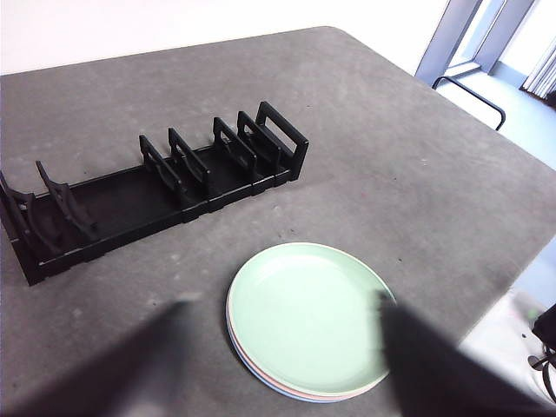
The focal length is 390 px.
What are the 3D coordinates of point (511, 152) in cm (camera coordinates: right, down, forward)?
(49.5, -12.4, 86.8)

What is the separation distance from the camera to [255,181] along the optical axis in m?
0.60

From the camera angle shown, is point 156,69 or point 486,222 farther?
point 156,69

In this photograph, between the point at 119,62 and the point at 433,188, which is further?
the point at 119,62

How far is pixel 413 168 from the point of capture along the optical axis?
2.463ft

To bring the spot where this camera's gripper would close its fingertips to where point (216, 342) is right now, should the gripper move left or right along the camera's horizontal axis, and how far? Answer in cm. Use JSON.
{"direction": "left", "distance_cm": 7.7}

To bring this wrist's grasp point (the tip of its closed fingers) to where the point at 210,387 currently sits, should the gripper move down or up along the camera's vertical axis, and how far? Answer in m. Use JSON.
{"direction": "down", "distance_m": 0.155}

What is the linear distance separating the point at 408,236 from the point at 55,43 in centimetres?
69.6

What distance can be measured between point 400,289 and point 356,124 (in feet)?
1.28

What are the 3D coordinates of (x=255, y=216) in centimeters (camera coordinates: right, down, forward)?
(-4.3, 1.1, 58.2)

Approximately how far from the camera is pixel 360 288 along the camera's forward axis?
0.53m

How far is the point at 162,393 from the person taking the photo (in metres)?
0.10

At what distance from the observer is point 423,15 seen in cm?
139.4

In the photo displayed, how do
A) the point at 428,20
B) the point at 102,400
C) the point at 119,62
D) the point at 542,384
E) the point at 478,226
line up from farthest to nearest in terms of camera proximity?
the point at 428,20
the point at 119,62
the point at 478,226
the point at 542,384
the point at 102,400

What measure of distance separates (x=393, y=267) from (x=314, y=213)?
14.2 centimetres

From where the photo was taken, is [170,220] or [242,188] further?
[242,188]

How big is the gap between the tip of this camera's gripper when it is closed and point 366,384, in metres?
0.36

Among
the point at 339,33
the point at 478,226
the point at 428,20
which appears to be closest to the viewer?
the point at 478,226

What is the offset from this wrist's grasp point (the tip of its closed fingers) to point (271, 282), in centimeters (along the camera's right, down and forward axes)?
(-1.8, 6.5, 38.3)

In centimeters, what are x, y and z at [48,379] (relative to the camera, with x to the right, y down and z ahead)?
(-22.8, 16.4, 38.1)

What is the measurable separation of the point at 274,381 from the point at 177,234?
0.755ft

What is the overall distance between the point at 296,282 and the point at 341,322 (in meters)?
0.07

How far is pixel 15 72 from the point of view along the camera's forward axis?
692 millimetres

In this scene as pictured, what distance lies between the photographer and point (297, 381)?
1.398 ft

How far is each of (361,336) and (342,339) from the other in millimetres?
25

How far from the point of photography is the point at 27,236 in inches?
15.99

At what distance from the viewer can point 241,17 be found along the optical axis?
92.0 cm
